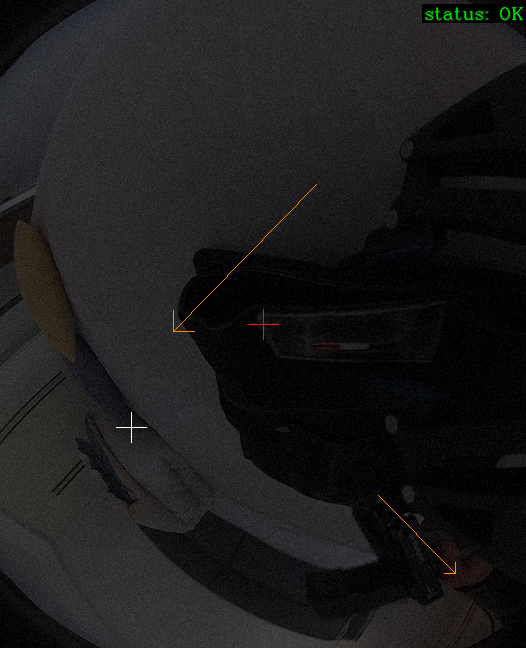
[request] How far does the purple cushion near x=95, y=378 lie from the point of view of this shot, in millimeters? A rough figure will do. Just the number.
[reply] 665
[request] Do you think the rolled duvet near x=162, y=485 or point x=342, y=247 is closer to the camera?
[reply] point x=342, y=247
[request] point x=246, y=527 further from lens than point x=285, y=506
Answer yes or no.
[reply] yes
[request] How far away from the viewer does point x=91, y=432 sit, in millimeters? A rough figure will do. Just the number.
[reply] 838
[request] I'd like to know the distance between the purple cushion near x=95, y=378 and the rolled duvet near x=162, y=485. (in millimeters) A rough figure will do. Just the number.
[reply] 500
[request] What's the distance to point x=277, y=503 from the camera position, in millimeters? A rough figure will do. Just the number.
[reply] 578
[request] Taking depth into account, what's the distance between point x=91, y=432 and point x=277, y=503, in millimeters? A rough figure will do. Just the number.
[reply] 909
